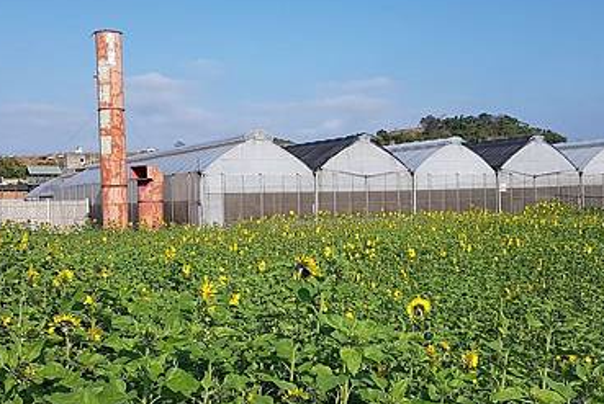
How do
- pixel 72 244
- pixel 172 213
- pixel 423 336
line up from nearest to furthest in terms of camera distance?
1. pixel 423 336
2. pixel 72 244
3. pixel 172 213

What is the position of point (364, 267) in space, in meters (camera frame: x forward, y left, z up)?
(9.41, -0.63, -0.66)

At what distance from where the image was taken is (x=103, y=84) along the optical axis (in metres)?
22.8

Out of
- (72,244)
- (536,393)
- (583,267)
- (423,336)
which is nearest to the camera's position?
(536,393)

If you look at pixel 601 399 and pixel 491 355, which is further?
pixel 491 355

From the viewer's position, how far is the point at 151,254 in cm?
981

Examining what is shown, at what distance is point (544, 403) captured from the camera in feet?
6.94

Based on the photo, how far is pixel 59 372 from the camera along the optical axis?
2.42m

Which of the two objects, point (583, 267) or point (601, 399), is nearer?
point (601, 399)

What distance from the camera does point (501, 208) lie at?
112ft

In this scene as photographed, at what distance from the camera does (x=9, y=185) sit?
205 feet

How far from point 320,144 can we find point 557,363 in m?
30.3

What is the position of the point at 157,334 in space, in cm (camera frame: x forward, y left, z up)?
(294, 45, -42)

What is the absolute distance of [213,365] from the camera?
2.85m

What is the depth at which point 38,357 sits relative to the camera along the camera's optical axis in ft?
9.51

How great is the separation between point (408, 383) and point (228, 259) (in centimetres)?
753

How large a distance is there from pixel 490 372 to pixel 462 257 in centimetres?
746

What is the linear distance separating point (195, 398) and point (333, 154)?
2945cm

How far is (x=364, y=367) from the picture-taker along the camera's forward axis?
280 centimetres

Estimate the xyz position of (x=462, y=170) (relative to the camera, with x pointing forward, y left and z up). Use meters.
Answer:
(34.41, -5.92, 1.15)

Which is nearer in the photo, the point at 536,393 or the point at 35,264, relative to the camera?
the point at 536,393

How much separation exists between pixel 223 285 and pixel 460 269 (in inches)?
190

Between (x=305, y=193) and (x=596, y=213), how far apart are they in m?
11.7
